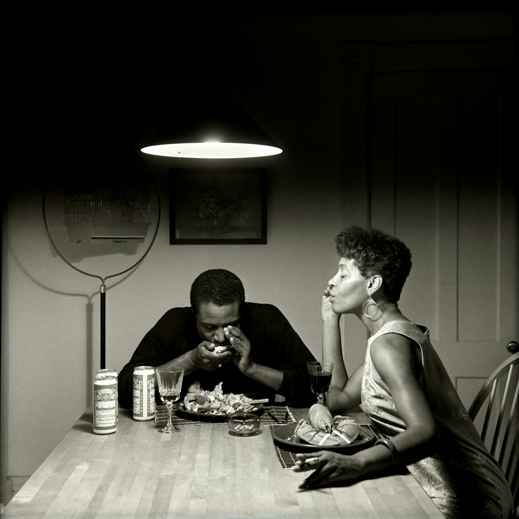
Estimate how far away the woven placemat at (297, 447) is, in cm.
137.1
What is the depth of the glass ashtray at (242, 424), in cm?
155.1
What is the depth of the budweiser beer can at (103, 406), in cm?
156.0
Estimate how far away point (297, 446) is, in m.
1.429
